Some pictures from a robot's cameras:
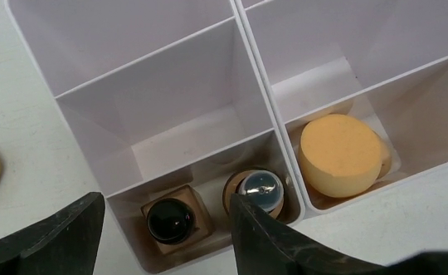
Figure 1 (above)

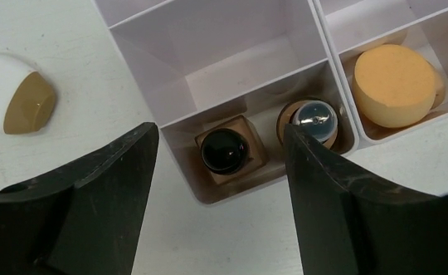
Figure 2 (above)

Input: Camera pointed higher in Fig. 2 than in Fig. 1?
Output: No
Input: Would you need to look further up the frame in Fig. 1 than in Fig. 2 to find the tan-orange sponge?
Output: No
